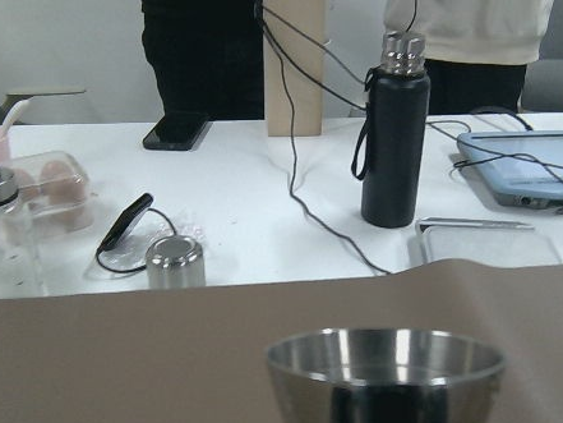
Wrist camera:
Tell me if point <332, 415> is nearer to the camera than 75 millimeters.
No
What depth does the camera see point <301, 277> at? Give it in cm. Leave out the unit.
64.9
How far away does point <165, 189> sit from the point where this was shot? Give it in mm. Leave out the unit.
850
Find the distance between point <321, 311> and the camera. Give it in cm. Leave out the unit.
42.1
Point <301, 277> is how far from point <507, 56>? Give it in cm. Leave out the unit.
87.8
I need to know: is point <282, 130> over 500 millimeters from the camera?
Yes
